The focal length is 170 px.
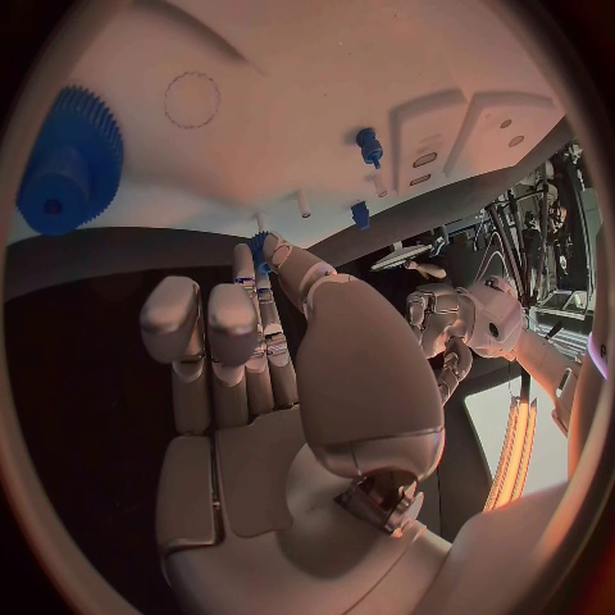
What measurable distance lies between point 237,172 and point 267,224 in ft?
0.258

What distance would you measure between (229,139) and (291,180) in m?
0.058

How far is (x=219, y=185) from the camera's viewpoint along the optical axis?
9.3 centimetres

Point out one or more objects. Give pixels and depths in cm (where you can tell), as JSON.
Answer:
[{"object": "gear", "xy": [71, 159]}, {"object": "small peg", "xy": [369, 144], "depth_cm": 8.5}]

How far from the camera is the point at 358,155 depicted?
0.107 metres

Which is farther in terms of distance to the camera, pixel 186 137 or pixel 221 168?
pixel 221 168

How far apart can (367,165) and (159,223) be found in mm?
167

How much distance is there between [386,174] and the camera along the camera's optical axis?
13.7 cm

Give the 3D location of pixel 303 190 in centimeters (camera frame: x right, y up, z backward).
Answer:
(0.0, 8.0, -13.3)

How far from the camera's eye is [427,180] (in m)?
0.142

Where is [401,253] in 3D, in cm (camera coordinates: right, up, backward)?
(91.0, 41.2, -141.6)

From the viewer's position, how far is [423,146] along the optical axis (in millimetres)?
91

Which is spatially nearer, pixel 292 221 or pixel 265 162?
pixel 265 162

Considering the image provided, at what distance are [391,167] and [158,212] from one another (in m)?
0.189

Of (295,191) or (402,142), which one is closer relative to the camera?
(402,142)

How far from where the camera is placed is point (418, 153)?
0.098 meters

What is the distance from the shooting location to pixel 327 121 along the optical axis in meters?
0.074

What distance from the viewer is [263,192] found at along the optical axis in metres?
0.119
